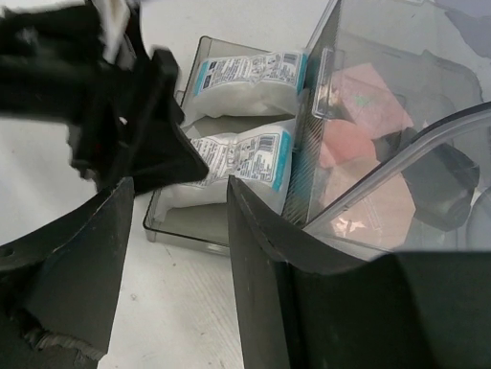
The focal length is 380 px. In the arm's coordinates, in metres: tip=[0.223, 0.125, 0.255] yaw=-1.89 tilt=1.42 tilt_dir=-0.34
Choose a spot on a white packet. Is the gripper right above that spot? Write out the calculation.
White packet: at (256, 84)
Where the gripper would land: (161, 289)
Error right in the image ~ 0.083 m
Error up in the image ~ 0.184 m
Image right, in the arm's axes = (cos(yaw), sin(yaw)) = (cos(-1.89), sin(-1.89)) = (-0.314, -0.949)
Image up, in the arm's axes = (-sin(yaw), cos(yaw)) = (0.949, -0.314)
Move = error right * image right + error up * image up = 0.083 * (-0.314, -0.949) + 0.184 * (0.949, -0.314) = (0.149, -0.137) m
New position = tip + move = (0.223, 0.125) + (0.149, -0.137) = (0.372, -0.012) m
Distance to move = sqrt(0.149**2 + (-0.137)**2) = 0.202 m
Lined up (within 0.02 m)? 0.202 >= 0.02, so no
